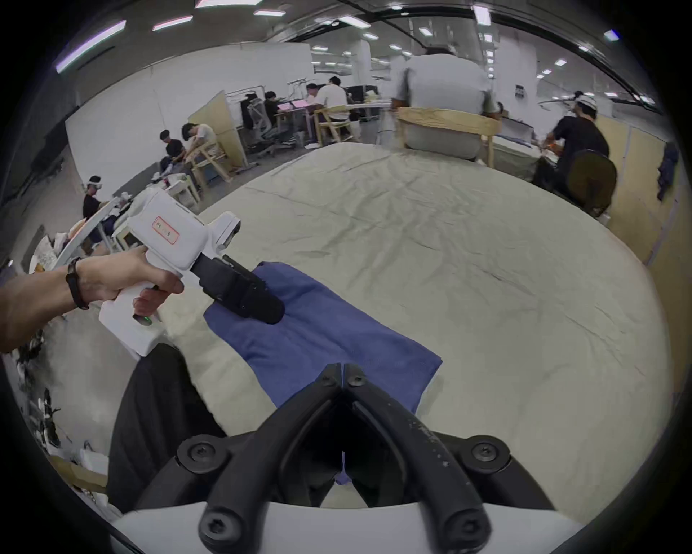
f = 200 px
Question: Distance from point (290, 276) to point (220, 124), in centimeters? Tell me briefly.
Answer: Straight line: 352.4 cm.

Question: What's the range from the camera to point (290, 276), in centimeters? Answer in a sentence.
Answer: That's 26.4 cm.

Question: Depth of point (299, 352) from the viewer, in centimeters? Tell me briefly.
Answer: 21.3 cm, roughly.

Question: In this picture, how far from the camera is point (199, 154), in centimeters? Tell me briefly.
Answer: Close to 206.7 cm.

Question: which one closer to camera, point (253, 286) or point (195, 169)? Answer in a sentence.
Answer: Point (253, 286) is closest.

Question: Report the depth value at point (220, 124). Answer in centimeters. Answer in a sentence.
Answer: The camera is 215.2 cm from point (220, 124).

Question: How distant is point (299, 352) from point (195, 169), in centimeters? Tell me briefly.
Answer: Straight line: 326.5 cm.

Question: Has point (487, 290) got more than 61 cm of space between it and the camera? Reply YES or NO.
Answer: NO

